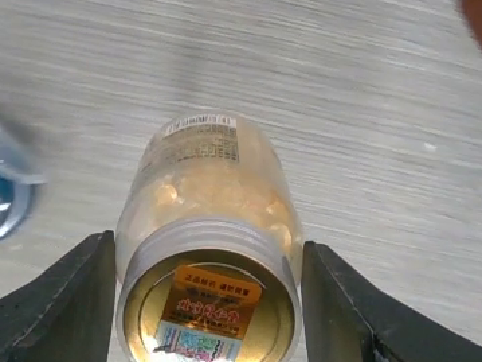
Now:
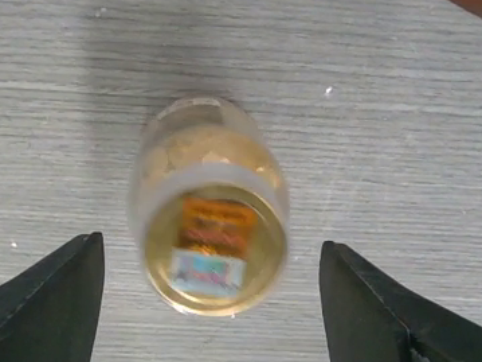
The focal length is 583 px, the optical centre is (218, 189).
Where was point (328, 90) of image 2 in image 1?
[430, 147]
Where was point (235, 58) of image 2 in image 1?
[369, 115]
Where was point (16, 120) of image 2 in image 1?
hidden
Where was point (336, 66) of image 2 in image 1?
[439, 131]
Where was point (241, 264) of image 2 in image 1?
moved
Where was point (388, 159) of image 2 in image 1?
[465, 202]
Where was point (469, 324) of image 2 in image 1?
on the gripper
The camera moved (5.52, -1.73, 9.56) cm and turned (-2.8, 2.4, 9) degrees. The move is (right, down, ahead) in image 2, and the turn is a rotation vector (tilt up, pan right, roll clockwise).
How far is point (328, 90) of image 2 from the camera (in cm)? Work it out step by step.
Match in image 1: (430, 147)
Lens distortion: small
With the camera's turn undone = (430, 147) rotated by (2.8, -2.4, -9) degrees = (393, 89)
Disparity in x = 393 - 328 = 65 px
Pixels from centre = 393 - 218 = 175 px
Depth = (focal length × move right - pixels from centre × move ahead) / disparity = (583 × 5.52 - 175 × 9.56) / 65 = (3218.16 - 1673) / 65 = 1545.16 / 65 = 23.8 cm
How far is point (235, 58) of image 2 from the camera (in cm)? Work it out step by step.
Match in image 1: (369, 115)
Lens distortion: small
With the camera's turn undone = (369, 115) rotated by (2.8, -2.4, -9) degrees = (329, 66)
Disparity in x = 329 - 235 = 94 px
Pixels from centre = 329 - 218 = 111 px
Depth = (focal length × move right - pixels from centre × move ahead) / disparity = (583 × 5.52 - 111 × 9.56) / 94 = (3218.16 - 1061.16) / 94 = 2157 / 94 = 22.9 cm
